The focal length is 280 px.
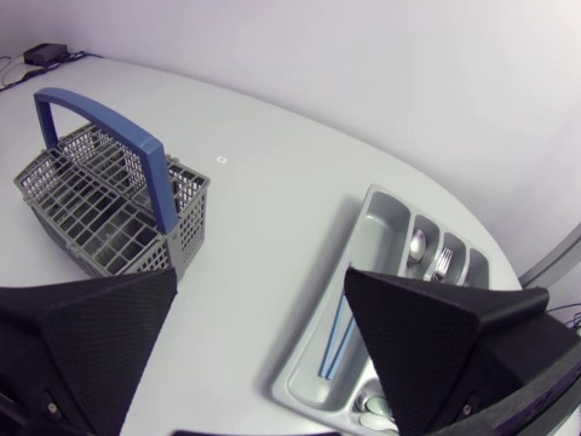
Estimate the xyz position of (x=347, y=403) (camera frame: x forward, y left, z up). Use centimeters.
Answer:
(24.5, -6.7, -20.1)

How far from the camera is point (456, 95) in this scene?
495 mm

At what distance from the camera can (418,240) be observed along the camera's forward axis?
1.439ft

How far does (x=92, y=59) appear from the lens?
0.662m

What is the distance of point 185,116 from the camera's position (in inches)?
21.33

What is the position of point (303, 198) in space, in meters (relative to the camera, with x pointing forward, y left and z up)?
(0.471, -0.022, 0.034)

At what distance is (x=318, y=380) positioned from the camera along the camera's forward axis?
0.941 ft

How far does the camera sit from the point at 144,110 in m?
0.524

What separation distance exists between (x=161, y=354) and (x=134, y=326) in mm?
249

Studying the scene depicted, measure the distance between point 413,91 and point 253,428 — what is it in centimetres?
67.0

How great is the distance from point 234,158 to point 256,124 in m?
0.136

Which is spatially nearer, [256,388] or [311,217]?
[256,388]

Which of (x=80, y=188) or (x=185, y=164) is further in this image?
(x=185, y=164)

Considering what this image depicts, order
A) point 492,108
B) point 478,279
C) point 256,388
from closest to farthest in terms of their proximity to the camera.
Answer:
point 256,388 < point 478,279 < point 492,108

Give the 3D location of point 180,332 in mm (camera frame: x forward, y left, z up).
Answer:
(283, 124, -136)

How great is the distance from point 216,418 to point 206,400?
0.079 ft

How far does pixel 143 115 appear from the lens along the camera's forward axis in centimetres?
51.4

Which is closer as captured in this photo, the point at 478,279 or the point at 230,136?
the point at 478,279

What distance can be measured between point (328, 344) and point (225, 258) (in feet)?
0.579

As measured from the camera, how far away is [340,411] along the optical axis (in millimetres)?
239

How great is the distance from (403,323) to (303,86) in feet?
2.116

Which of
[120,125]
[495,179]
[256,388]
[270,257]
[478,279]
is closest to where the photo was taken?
[120,125]

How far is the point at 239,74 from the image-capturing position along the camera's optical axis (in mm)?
633
